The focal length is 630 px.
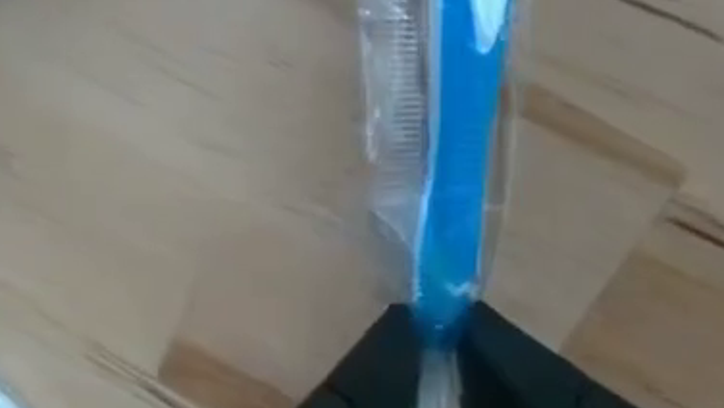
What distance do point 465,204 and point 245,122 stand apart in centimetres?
3.7

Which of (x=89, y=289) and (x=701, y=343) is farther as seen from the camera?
(x=89, y=289)

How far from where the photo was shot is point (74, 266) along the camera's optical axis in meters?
0.113

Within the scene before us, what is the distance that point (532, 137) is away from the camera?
0.091 metres

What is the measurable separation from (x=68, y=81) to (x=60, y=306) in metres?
0.042

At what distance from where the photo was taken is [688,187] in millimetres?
88

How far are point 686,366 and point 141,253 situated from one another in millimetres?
92

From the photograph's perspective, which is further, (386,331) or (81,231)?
(81,231)

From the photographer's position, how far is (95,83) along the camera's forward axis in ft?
0.340

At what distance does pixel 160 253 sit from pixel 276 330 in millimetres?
24

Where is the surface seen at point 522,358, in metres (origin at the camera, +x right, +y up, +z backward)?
(0.021, -0.020, -0.079)

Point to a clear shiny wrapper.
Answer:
(453, 122)

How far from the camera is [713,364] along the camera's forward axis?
3.69 inches

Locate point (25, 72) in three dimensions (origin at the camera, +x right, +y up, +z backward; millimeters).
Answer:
(-56, 22, -106)

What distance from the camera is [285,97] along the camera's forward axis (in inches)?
3.84

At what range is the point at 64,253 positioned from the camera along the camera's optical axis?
0.113 meters

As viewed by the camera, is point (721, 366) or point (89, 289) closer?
point (721, 366)

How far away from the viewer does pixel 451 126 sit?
0.093 m
